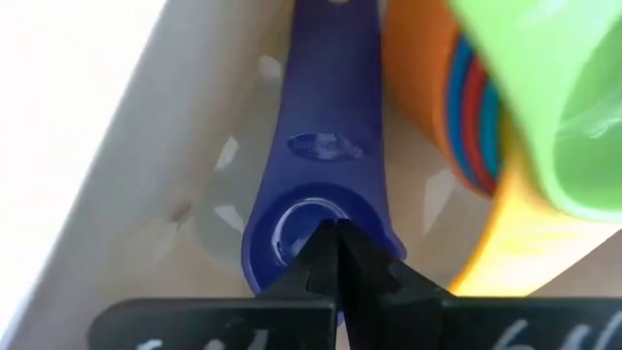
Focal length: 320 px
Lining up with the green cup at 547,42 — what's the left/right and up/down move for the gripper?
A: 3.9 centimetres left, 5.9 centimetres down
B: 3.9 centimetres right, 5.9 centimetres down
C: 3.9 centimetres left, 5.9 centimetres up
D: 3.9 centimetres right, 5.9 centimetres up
D
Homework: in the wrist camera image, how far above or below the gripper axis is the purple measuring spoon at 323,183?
0.8 centimetres up.
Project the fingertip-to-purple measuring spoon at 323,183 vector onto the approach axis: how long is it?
2.4 centimetres.
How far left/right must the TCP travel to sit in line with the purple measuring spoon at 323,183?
0.5 centimetres left.
